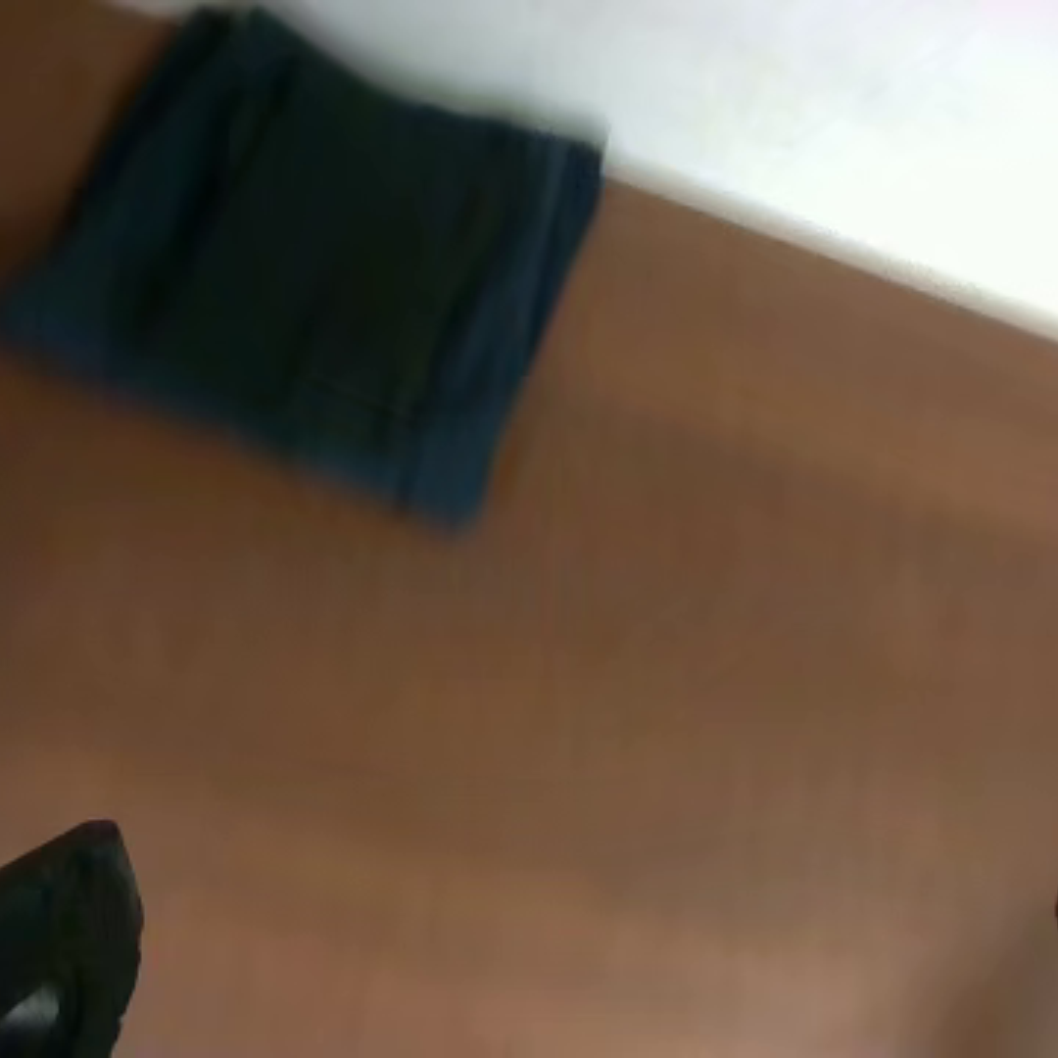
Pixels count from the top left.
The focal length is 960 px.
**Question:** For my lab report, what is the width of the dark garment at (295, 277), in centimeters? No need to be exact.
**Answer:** 25 cm

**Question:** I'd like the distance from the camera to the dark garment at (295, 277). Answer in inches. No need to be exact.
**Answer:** 19 in

